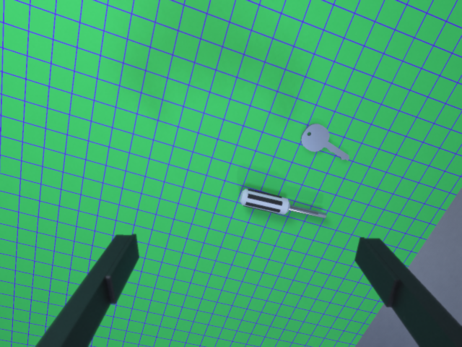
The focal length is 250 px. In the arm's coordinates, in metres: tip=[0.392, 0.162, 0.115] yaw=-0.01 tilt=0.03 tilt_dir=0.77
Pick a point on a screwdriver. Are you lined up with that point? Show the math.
Screwdriver: pixel (273, 203)
Spot straight below the gripper: (234, 159)
Error right in the image ≈ 0.040 m
Error up in the image ≈ -0.042 m
Image right, in the arm's axes = (cos(yaw), sin(yaw)) = (cos(-0.01), sin(-0.01)) = (1.000, -0.010)
Image up, in the arm's axes = (-sin(yaw), cos(yaw)) = (0.010, 1.000)
Move = error right * image right + error up * image up = 0.040 * (1.000, -0.010) + (-0.042) * (0.010, 1.000) = (0.040, -0.042) m
Goal = tip + move = (0.392, 0.162) + (0.040, -0.042) = (0.432, 0.120) m
Length of the move = sqrt(0.040^2 + (-0.042)^2) = 0.058 m
Lined up (within 0.02 m)? 0.058 >= 0.02, so no
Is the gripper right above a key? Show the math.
Key: pixel (320, 140)
Spot straight below the gripper: (234, 159)
Error right in the image ≈ 0.086 m
Error up in the image ≈ 0.022 m
Image right, in the arm's axes = (cos(yaw), sin(yaw)) = (cos(-0.01), sin(-0.01)) = (1.000, -0.010)
Image up, in the arm's axes = (-sin(yaw), cos(yaw)) = (0.010, 1.000)
Move = error right * image right + error up * image up = 0.086 * (1.000, -0.010) + 0.022 * (0.010, 1.000) = (0.086, 0.021) m
Goal = tip + move = (0.392, 0.162) + (0.086, 0.021) = (0.478, 0.183) m
Length of the move = sqrt(0.086^2 + 0.021^2) = 0.089 m
Lined up (within 0.02 m)? 0.089 >= 0.02, so no
